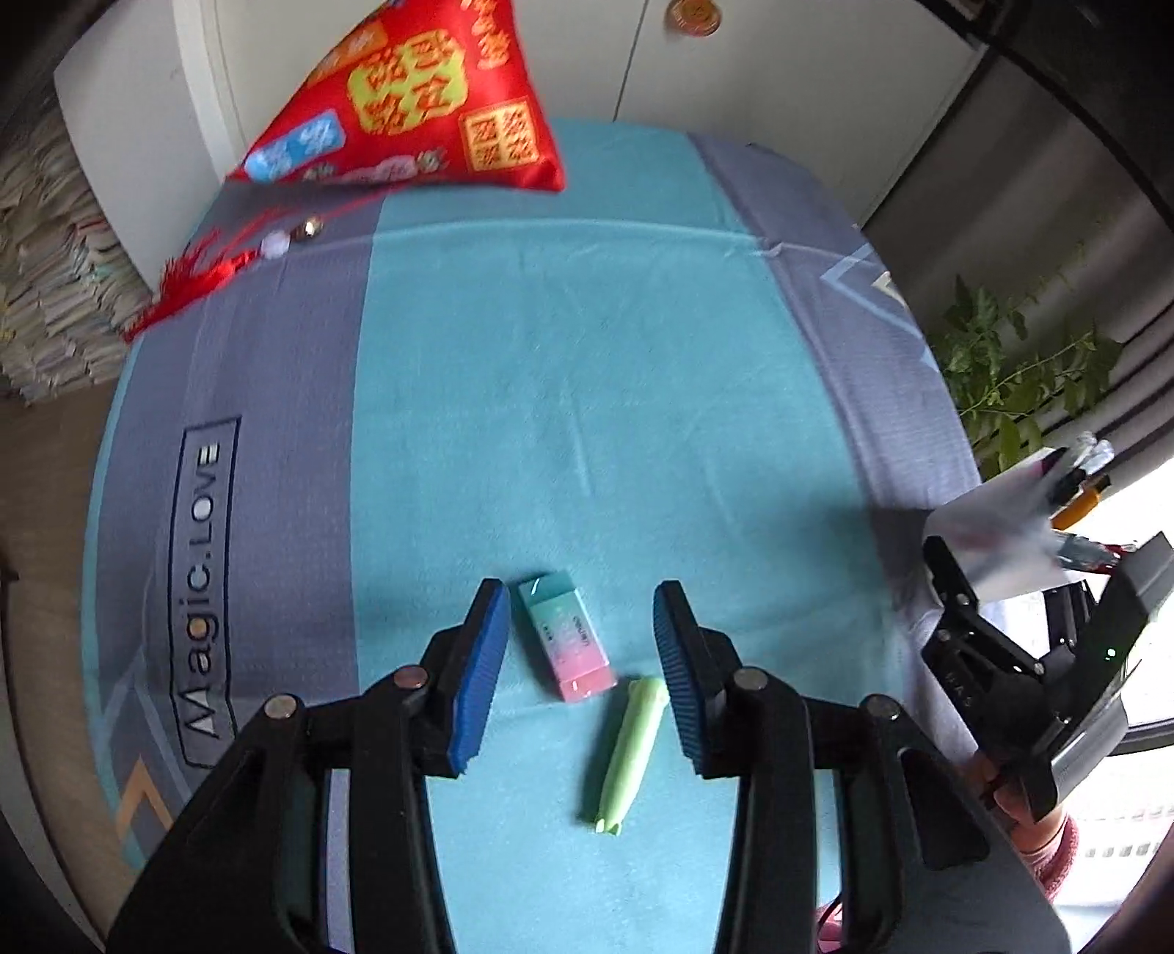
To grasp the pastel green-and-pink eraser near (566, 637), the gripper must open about 2.0 centimetres.
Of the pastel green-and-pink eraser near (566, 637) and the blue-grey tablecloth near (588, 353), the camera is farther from the blue-grey tablecloth.
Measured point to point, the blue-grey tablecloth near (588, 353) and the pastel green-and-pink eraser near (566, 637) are 13.0 centimetres apart.
